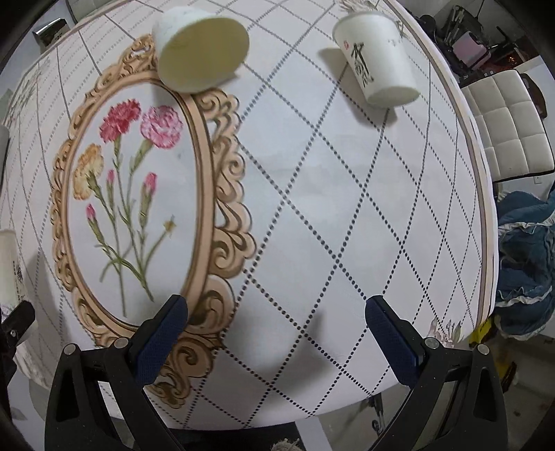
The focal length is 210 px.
Which is closer: the point at x=410, y=96, the point at x=368, y=114? -> The point at x=410, y=96.
Which is closer: the point at x=283, y=120, the point at x=432, y=99? -> The point at x=283, y=120.
Which is closer: the point at x=433, y=229, the point at x=121, y=325? -> The point at x=121, y=325.
How much distance separates the camera from the point at x=377, y=181 in cm? Roughly is fine. -> Approx. 17 cm.
Quick check: how far is the point at x=368, y=114 from the point at x=121, y=325 in cm? Roughly is fine. -> Approx. 31 cm.
Taking depth into account, what's the distance between the point at x=410, y=96 and the point at x=283, y=120 in cm? Roughly is fine. -> Approx. 12 cm.
How much distance lies between the point at x=377, y=181 and the point at x=432, y=99, point to point in cm? Roughly is fine. -> Approx. 18 cm.
